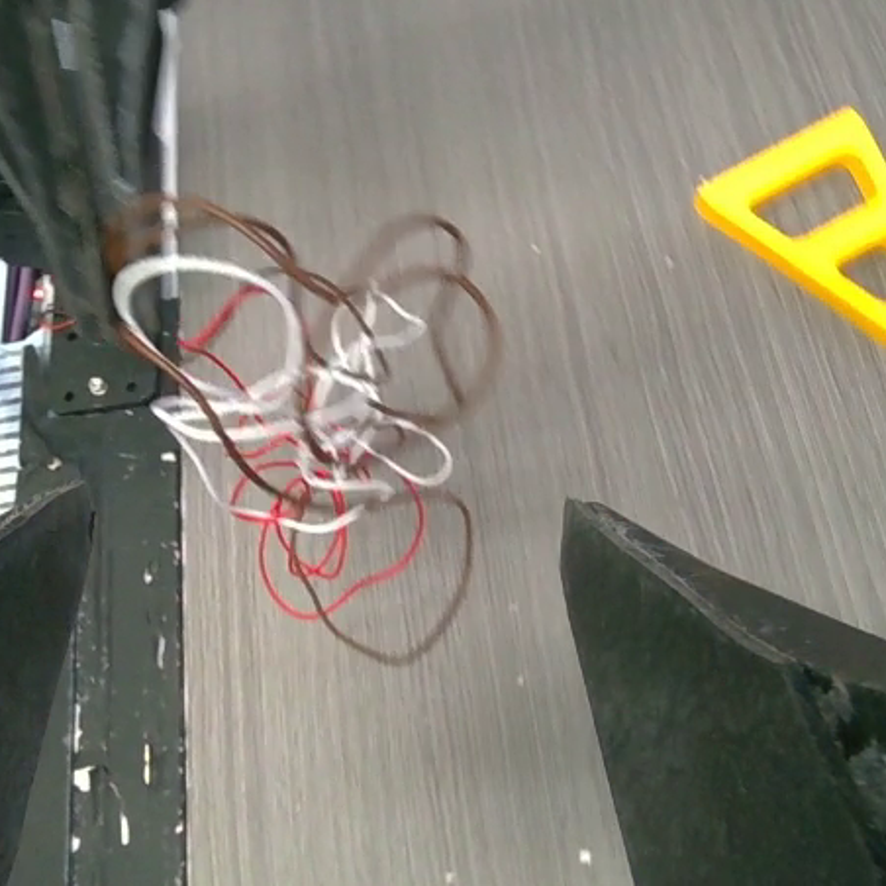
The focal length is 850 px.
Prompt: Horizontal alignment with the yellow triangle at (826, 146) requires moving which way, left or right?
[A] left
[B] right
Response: [B] right

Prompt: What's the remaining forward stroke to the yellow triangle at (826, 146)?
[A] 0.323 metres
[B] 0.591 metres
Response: [A] 0.323 metres

